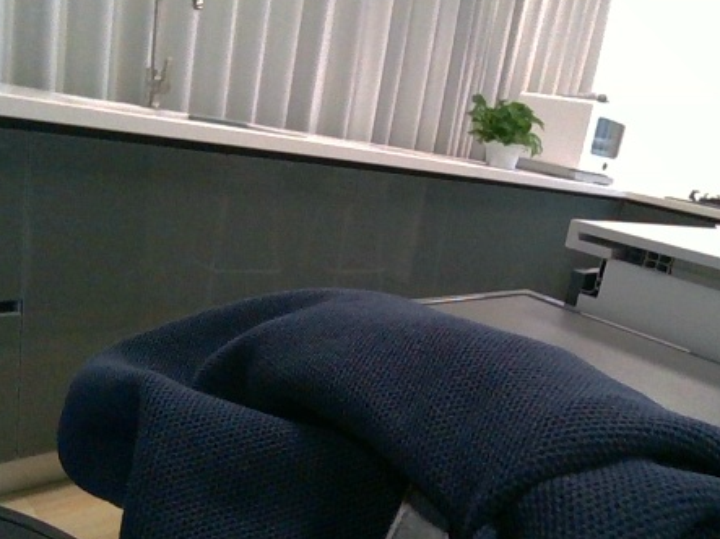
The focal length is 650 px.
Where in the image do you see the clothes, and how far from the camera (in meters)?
(546, 418), 0.073 meters

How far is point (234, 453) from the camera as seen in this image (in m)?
0.10

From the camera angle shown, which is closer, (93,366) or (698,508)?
(698,508)

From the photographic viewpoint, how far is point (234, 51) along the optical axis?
208.2 cm

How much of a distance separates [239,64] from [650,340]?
1671 mm

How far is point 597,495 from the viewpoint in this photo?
0.06 m

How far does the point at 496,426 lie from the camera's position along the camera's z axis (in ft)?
0.25

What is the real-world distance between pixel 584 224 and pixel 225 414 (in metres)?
0.85

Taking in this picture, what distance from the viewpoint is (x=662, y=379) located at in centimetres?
66.2

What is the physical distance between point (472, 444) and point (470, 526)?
0.035 ft

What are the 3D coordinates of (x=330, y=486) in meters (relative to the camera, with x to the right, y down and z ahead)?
(-0.004, 0.032, 0.094)

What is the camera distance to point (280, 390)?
0.10 metres

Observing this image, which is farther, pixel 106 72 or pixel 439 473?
pixel 106 72

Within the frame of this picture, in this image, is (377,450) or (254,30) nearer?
(377,450)

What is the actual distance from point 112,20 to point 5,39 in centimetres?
26.3

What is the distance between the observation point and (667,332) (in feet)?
2.66

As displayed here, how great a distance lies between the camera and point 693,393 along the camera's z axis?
0.63 m

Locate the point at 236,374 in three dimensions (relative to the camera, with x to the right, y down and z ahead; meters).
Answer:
(-0.022, 0.019, 0.117)
